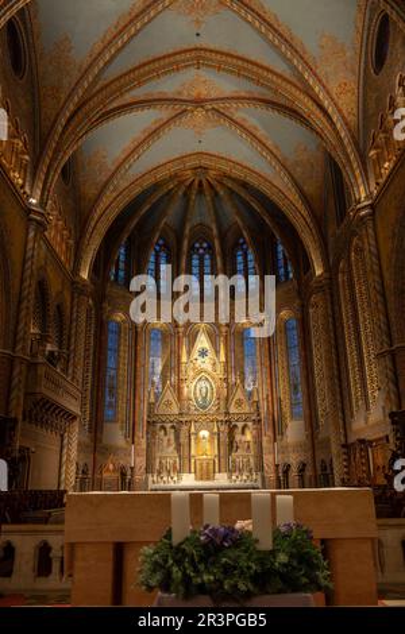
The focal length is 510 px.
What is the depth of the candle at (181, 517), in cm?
268.9
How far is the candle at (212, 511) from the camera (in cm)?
280.3
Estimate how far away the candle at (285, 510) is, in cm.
289.3
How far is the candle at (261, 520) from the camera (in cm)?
263.1
